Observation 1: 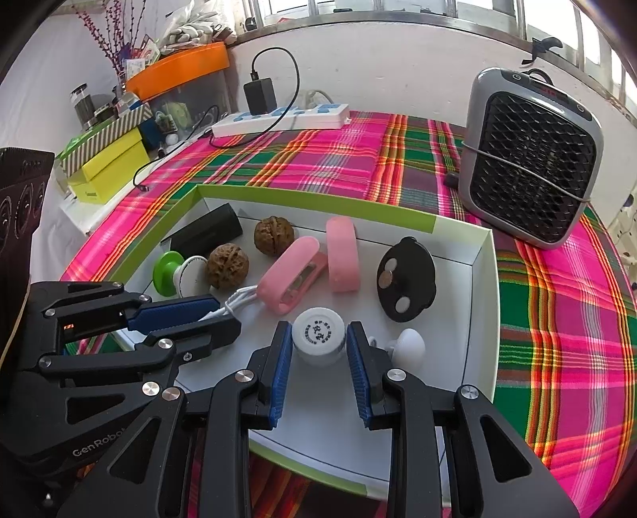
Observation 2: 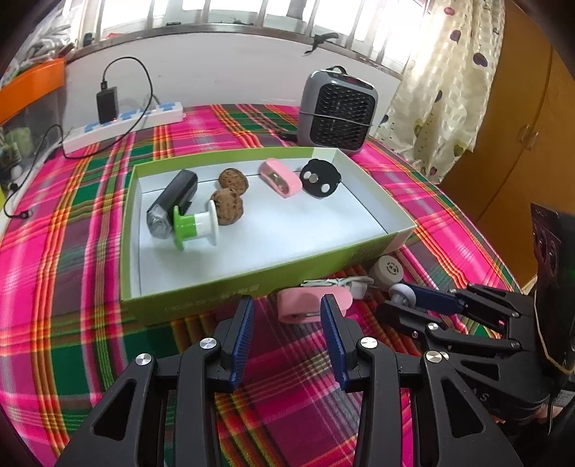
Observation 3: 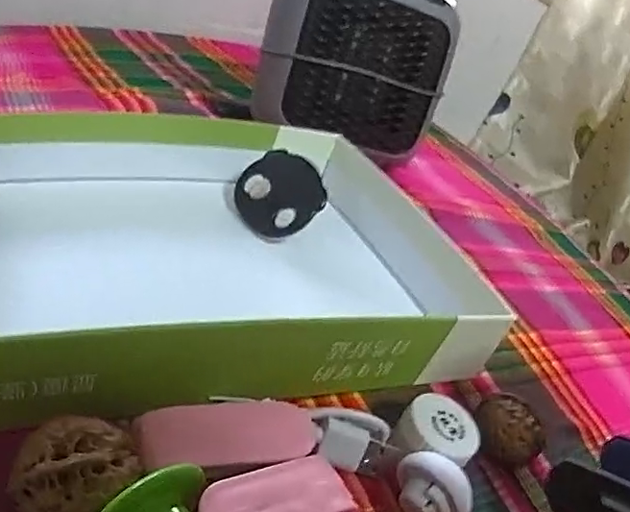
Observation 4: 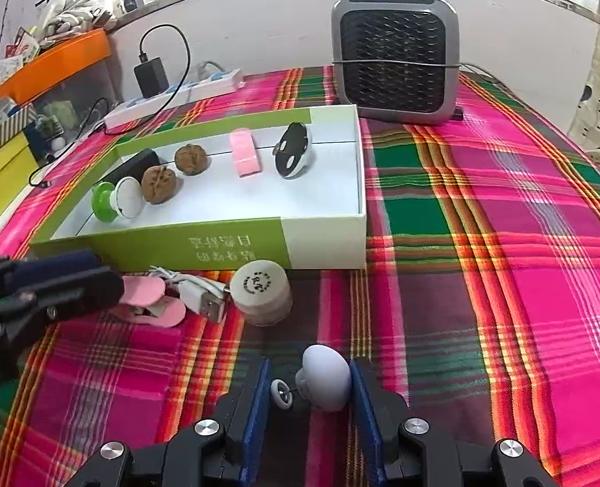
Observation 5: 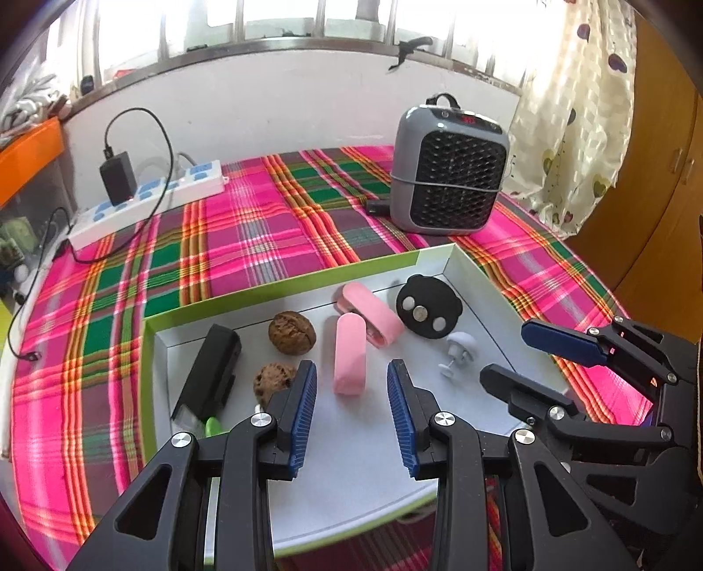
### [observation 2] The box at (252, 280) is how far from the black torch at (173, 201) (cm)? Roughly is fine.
Straight-line distance, the black torch at (173, 201) to the box at (252, 280): 9 cm.

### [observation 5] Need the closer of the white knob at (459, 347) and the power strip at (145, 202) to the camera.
Comparing how far the white knob at (459, 347) and the power strip at (145, 202) are from the camera, the nearer is the white knob.

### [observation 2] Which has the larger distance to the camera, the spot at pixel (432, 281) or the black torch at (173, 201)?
Of the spot at pixel (432, 281) and the black torch at (173, 201), the more remote from the camera is the spot at pixel (432, 281).

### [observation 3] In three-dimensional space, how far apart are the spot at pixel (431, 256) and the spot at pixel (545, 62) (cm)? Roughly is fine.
A straight line from the spot at pixel (431, 256) to the spot at pixel (545, 62) would be 69 cm long.

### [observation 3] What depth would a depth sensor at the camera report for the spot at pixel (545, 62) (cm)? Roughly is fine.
In camera coordinates, the spot at pixel (545, 62) has a depth of 80 cm.

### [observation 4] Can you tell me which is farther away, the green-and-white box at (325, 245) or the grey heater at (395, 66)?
Between the green-and-white box at (325, 245) and the grey heater at (395, 66), the more distant from the lens is the grey heater.

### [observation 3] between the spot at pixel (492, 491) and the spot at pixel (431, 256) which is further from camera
Between the spot at pixel (431, 256) and the spot at pixel (492, 491), the one that lies farther from the camera is the spot at pixel (431, 256).

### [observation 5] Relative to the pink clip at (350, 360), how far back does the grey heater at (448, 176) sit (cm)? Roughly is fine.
From the viewpoint, the grey heater at (448, 176) is farther than the pink clip at (350, 360) by approximately 7 cm.

